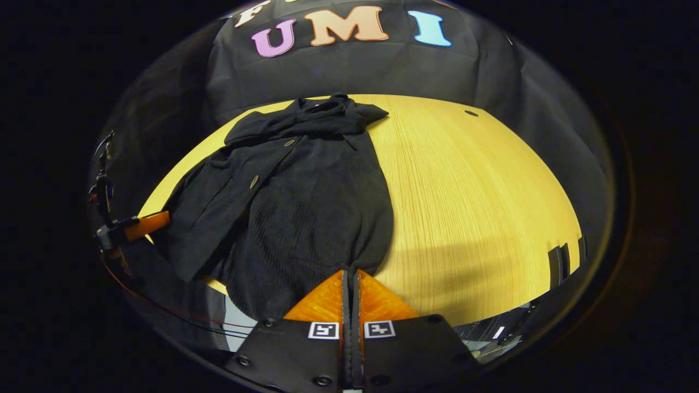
- Is the spot at pixel (353, 196) or the spot at pixel (320, 162) the nearer one?
= spot at pixel (353, 196)
- which one is more distant the spot at pixel (330, 123) or the spot at pixel (317, 331)
= spot at pixel (330, 123)
- depth check: the spot at pixel (396, 332) vs the spot at pixel (481, 226), which is farther
= spot at pixel (481, 226)
- what depth is the spot at pixel (474, 150) at
(in millimeters) Digits only.
= 271
